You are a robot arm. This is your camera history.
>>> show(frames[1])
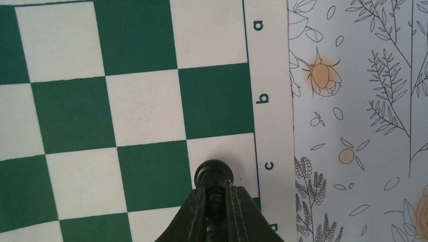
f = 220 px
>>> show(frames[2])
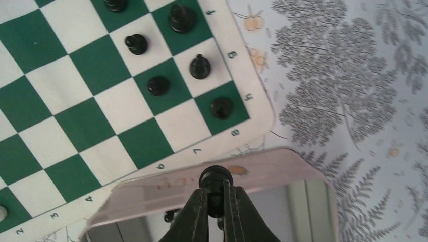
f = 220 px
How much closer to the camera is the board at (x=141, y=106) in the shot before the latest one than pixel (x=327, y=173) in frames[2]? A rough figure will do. 4 in
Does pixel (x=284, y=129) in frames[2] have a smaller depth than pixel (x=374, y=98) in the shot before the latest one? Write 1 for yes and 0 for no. 0
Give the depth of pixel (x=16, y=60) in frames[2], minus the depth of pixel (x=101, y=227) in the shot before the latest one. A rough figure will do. 2 in
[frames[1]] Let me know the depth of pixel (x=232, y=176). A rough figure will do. 5 in
